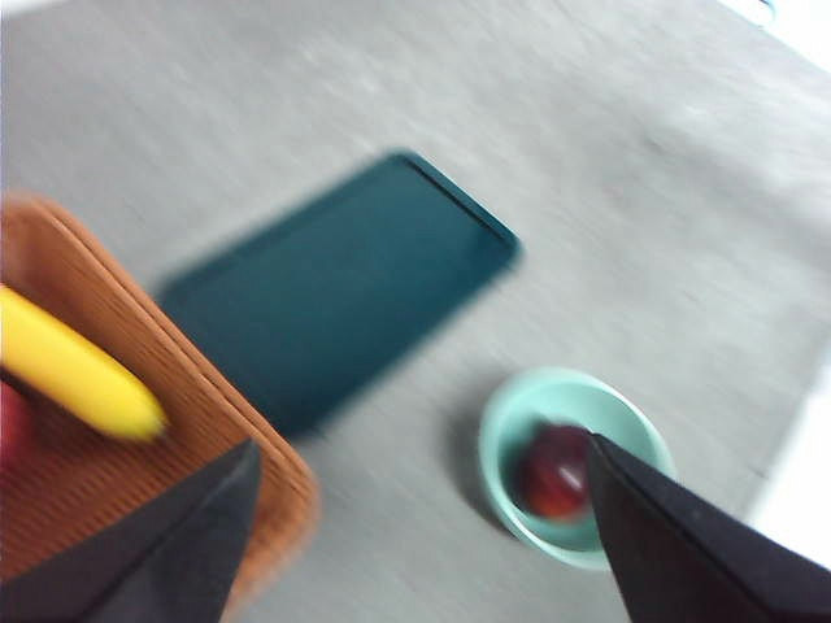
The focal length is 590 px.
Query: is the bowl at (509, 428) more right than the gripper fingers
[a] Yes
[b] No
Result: [a]
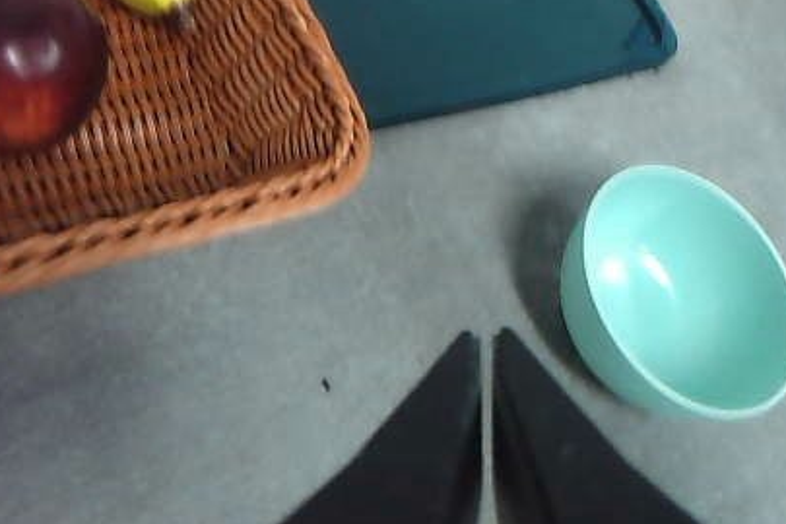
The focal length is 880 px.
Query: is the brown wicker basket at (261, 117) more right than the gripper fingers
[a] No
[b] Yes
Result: [a]
